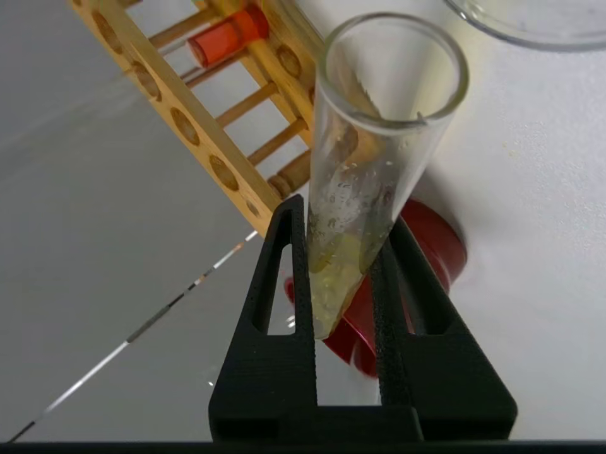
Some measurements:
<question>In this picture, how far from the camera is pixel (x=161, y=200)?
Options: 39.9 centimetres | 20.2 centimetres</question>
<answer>39.9 centimetres</answer>
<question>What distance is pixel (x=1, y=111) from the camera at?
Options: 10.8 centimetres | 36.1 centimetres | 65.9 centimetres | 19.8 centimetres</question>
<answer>36.1 centimetres</answer>
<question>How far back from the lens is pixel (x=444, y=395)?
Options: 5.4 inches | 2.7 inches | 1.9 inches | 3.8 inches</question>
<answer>2.7 inches</answer>
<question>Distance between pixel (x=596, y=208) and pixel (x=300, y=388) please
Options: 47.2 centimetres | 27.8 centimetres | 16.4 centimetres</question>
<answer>16.4 centimetres</answer>
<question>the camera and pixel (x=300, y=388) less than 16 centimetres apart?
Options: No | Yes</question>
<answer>Yes</answer>
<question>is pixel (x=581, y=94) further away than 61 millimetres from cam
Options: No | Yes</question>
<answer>Yes</answer>
